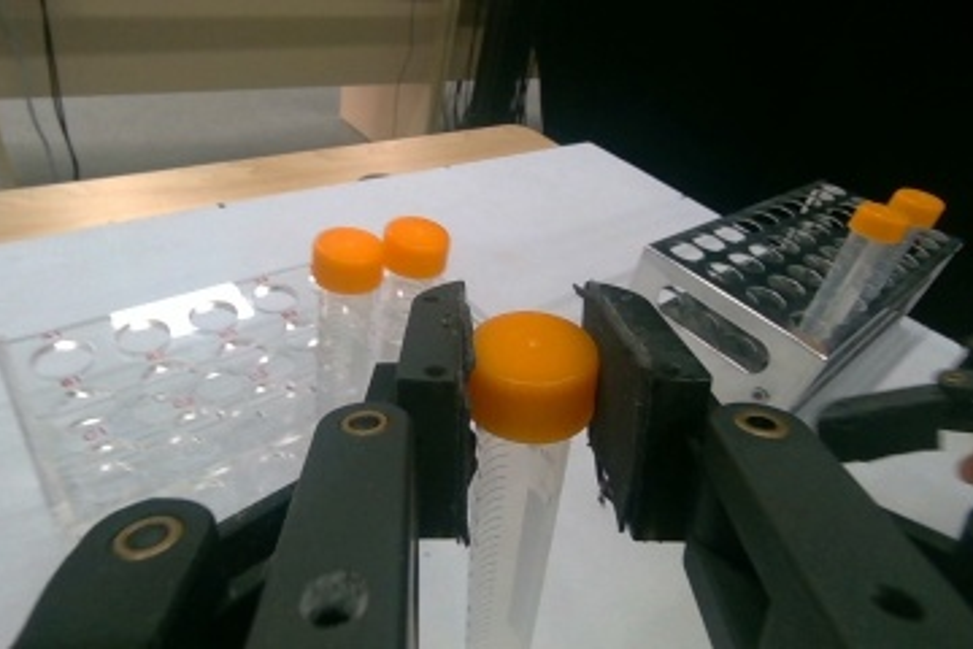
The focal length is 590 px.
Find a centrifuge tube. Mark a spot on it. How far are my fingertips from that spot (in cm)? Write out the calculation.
Where the fingertips would meet: pixel (514, 363), depth ≈ 11.4 cm
Centrifuge tube: pixel (868, 255), depth ≈ 26.1 cm
Forward = object depth - fingertip depth = 26.1 - 11.4 = 14.7 cm
Right of the fingertips ≈ 17.2 cm
Down from the fingertips ≈ -3.8 cm
Distance = √(forward² + right² + down²) = √(14.7² + 17.2² + (-3.8)²) = 22.9 cm
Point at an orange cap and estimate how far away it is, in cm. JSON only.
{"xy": [539, 361], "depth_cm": 9.7}
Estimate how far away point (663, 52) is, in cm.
118.5
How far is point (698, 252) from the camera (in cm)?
31.3
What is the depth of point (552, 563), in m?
0.239
